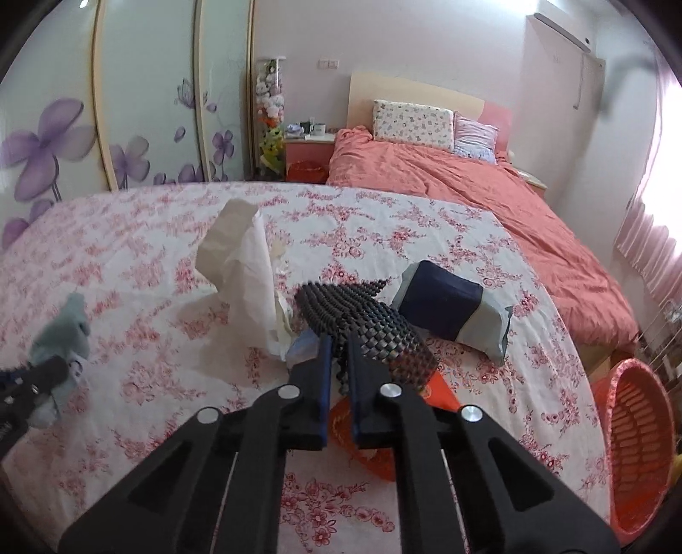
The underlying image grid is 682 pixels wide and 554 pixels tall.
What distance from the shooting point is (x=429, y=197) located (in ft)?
3.466

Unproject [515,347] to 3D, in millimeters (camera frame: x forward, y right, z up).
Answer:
(193, 160, -62)

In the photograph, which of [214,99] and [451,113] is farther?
[451,113]

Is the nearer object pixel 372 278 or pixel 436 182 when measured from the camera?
pixel 372 278

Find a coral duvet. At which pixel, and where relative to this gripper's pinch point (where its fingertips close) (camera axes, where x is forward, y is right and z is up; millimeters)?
(468, 191), offset (1081, 681, 498)

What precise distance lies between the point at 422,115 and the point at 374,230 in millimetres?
1964

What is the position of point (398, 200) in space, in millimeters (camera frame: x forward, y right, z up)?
(389, 92, 121)

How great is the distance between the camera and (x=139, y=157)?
879 mm

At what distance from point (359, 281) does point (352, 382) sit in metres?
0.163

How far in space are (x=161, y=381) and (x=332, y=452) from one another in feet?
0.426

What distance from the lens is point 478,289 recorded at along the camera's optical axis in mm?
188

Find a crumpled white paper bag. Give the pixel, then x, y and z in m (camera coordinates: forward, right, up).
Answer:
(251, 272), at (0.160, -0.056, 0.004)

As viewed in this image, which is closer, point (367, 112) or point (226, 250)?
point (226, 250)

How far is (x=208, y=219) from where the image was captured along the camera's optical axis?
31.3 centimetres

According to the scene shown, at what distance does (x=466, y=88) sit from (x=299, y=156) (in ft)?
5.338

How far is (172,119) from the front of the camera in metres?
1.040

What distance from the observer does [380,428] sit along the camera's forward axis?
66 mm

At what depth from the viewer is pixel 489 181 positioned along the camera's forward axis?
1407 mm

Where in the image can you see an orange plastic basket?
[639, 443]

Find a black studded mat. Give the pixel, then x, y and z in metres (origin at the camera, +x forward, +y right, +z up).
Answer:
[362, 318], at (0.142, 0.013, -0.022)

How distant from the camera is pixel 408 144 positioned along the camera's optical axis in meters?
1.758
